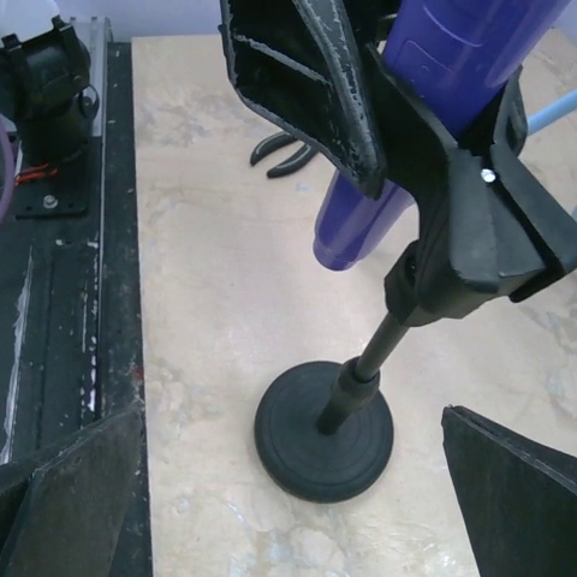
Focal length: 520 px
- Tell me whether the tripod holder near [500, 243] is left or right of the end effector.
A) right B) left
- A) right
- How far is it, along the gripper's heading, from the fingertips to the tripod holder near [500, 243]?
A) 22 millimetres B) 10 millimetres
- A) 22 millimetres
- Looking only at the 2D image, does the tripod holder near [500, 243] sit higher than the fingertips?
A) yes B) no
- A) yes
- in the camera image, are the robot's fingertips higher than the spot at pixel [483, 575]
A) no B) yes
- B) yes
